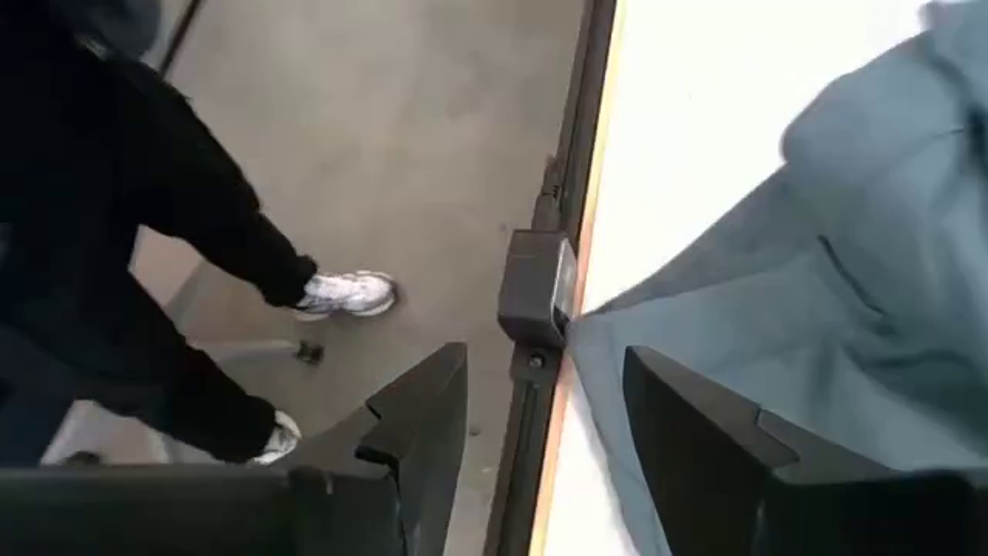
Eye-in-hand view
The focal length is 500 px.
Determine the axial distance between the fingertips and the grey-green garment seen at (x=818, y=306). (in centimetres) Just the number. 11.0
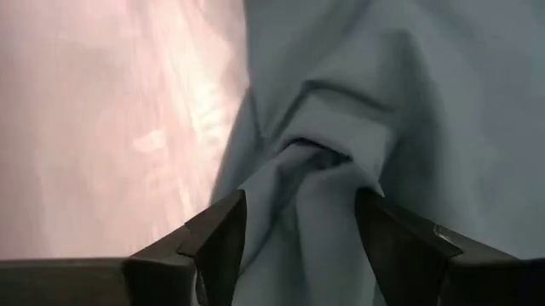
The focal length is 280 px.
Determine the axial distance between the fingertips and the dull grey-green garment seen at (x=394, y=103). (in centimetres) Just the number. 3.6
